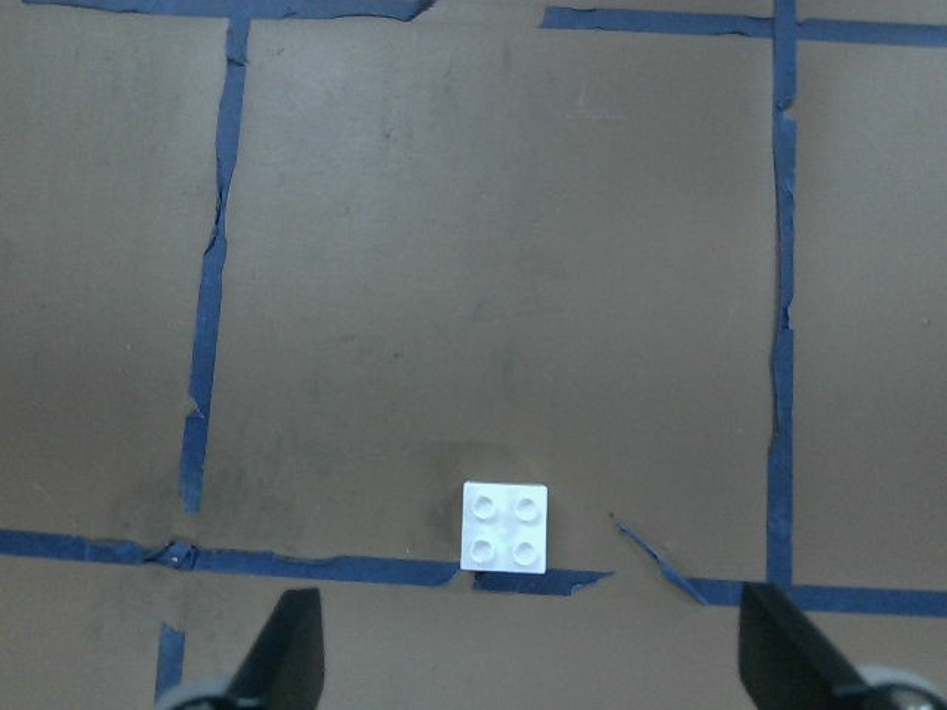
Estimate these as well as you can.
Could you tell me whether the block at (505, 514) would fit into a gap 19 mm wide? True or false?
false

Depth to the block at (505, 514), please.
257 mm

